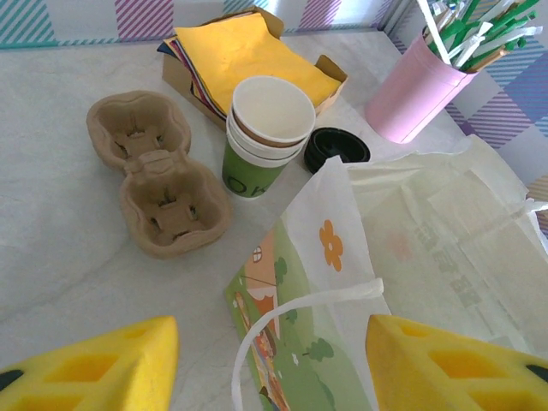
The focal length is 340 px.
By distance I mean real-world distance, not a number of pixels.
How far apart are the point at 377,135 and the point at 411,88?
0.100 metres

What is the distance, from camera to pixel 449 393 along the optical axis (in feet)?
0.181

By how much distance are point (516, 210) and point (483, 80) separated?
0.600 metres

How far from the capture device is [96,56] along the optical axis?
1.607 ft

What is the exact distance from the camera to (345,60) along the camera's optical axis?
0.667 metres

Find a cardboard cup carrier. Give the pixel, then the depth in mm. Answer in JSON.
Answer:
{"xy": [158, 184], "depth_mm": 374}

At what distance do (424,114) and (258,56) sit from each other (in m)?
0.280

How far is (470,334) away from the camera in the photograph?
24.7 cm

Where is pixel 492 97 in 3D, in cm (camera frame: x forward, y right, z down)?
(66.2, 44.5, -21.8)

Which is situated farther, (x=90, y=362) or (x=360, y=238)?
(x=360, y=238)

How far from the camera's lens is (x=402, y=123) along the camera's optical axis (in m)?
0.555

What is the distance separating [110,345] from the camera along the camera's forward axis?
7.3cm

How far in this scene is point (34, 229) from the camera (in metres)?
0.354

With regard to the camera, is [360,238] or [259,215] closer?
[360,238]

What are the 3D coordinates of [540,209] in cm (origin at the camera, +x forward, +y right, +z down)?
(19.4, 15.9, 0.2)

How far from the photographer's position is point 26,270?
334 millimetres

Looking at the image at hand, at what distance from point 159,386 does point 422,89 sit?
53.4 cm

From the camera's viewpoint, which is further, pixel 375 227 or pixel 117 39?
pixel 117 39
